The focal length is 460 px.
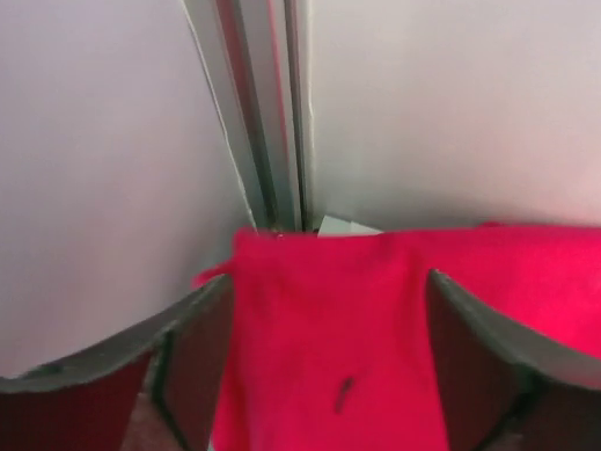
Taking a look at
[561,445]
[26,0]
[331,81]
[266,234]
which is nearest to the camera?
[561,445]

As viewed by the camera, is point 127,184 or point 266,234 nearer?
point 127,184

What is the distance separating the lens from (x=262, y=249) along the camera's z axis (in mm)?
267

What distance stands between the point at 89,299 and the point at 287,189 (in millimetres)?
123

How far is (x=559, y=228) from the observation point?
0.746ft

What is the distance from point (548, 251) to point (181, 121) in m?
0.19

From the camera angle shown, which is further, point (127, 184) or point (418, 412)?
point (418, 412)

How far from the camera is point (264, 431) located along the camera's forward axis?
23.1 centimetres

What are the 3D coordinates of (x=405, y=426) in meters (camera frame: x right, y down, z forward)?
(0.055, 0.104, 0.231)

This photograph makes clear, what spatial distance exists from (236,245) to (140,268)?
0.301 feet

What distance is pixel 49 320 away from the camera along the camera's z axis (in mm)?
143

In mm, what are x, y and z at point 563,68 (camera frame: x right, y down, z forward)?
(87, -52, 144)

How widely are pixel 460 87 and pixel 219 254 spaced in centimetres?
15.6

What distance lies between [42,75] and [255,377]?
18.1 centimetres

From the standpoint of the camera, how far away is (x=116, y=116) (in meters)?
0.13

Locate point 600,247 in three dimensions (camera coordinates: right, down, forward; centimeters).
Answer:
(15.0, 1.1, 21.5)

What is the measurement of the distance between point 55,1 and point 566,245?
23.4cm

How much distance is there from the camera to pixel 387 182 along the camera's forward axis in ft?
0.82

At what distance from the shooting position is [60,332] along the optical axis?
0.15m

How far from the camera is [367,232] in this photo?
30.0cm

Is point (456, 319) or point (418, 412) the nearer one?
point (456, 319)

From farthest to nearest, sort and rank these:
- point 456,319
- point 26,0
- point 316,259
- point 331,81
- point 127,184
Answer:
1. point 316,259
2. point 331,81
3. point 127,184
4. point 456,319
5. point 26,0

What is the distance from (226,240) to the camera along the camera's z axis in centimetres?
26.2
